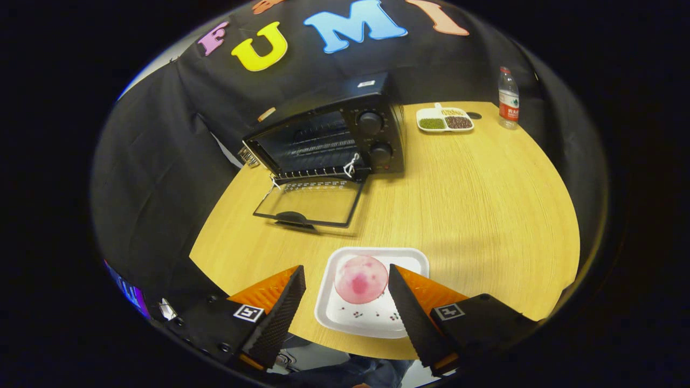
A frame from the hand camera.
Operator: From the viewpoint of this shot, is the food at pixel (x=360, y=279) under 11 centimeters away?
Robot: No
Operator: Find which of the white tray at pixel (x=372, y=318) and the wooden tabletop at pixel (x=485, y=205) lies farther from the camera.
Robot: The wooden tabletop
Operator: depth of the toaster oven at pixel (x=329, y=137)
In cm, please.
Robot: 46.2 centimeters
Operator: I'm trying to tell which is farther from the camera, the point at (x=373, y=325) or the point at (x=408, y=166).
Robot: The point at (x=408, y=166)
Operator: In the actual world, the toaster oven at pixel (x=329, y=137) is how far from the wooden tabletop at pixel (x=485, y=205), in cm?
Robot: 42.1 centimeters
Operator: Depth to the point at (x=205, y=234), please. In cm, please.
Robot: 53.2 centimeters
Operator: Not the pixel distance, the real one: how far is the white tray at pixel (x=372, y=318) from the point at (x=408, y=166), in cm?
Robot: 32.2 centimeters
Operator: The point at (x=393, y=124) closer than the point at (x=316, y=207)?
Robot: Yes
